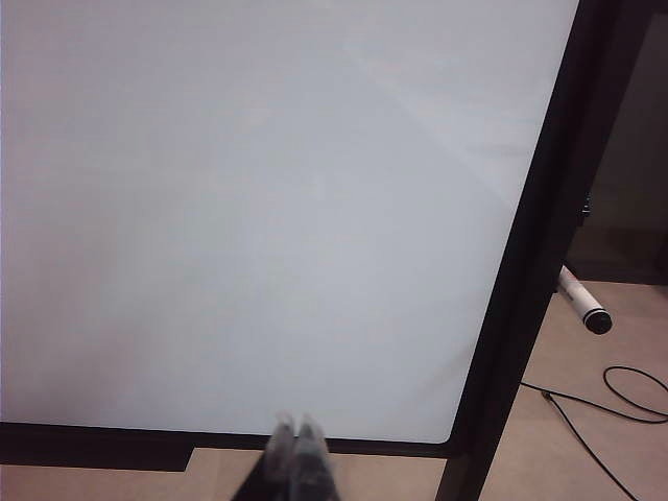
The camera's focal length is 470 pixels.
> Are my fingertips within 20 in of the pen at column 581, row 301?
A) No
B) Yes
B) Yes
